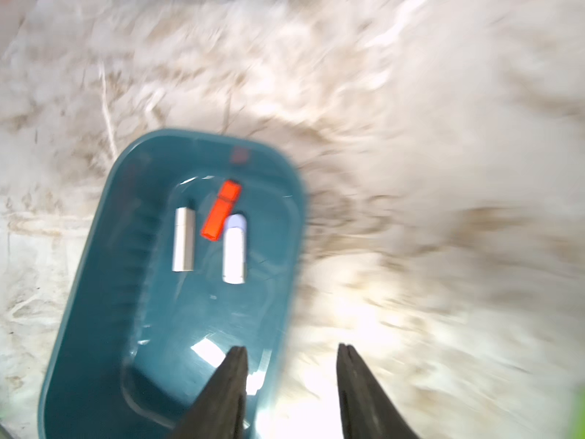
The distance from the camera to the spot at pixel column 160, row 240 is 250mm.
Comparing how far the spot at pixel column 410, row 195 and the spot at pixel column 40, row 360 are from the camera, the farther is the spot at pixel column 40, row 360.
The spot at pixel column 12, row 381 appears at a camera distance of 264mm.
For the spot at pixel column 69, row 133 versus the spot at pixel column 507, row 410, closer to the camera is the spot at pixel column 507, row 410.
